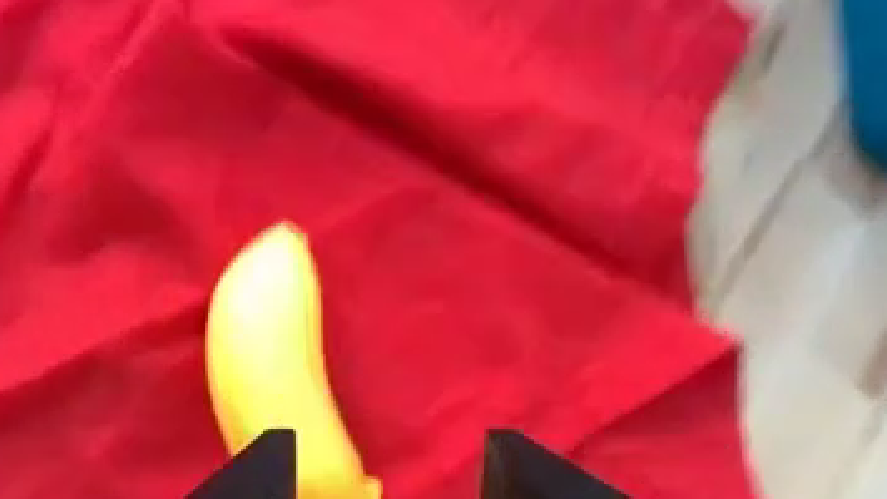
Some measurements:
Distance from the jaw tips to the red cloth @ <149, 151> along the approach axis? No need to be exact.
approx. 17 centimetres
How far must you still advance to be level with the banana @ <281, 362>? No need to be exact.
approx. 13 centimetres
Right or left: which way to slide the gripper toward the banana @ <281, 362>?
left
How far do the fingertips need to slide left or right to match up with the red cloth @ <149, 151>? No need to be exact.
7 centimetres to the left
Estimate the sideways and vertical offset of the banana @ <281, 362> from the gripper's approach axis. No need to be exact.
2 centimetres to the left, 4 centimetres down
